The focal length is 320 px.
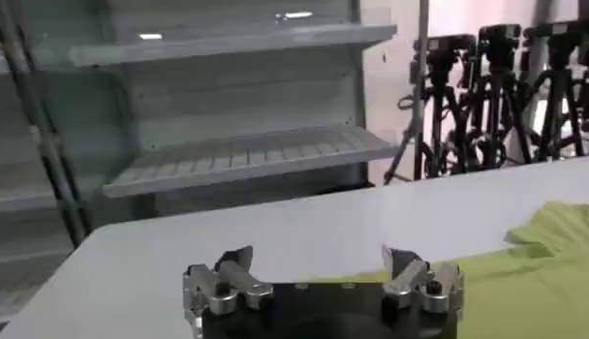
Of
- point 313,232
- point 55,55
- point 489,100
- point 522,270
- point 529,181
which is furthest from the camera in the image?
point 489,100

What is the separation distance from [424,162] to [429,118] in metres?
0.184

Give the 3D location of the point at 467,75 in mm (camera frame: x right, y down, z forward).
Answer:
(557, -304, 1021)

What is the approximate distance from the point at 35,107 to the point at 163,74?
0.516 metres

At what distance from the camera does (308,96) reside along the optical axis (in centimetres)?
130.5

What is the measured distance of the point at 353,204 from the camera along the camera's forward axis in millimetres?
529

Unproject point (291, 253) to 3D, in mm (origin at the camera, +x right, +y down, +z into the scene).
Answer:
(-4, 109, 413)

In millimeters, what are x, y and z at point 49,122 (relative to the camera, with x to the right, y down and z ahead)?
(-569, -109, 749)

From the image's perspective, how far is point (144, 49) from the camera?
83.1cm

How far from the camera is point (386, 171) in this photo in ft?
4.857

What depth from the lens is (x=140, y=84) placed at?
1187mm

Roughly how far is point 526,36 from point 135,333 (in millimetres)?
1704

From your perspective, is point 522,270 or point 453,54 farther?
point 453,54

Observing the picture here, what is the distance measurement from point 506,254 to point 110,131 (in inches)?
44.10

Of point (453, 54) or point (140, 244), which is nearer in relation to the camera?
point (140, 244)

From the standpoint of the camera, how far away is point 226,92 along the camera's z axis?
1244 millimetres

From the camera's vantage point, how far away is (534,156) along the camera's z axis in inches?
54.74

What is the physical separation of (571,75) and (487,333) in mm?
1450

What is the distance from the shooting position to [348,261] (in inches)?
15.12

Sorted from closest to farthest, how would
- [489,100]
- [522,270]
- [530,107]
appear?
[522,270] → [489,100] → [530,107]

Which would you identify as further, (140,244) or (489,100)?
(489,100)

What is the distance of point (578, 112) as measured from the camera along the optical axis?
50.90 inches

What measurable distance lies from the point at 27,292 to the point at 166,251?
994 mm
